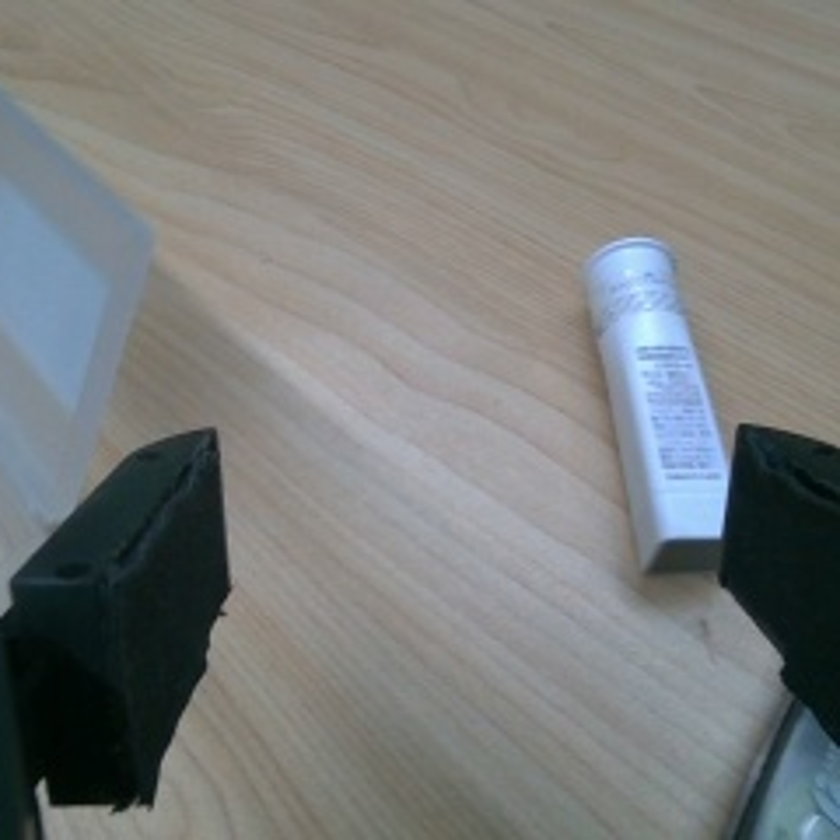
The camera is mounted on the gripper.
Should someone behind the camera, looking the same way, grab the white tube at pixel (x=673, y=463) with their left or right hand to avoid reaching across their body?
Right.
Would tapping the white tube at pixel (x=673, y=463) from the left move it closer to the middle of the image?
No.
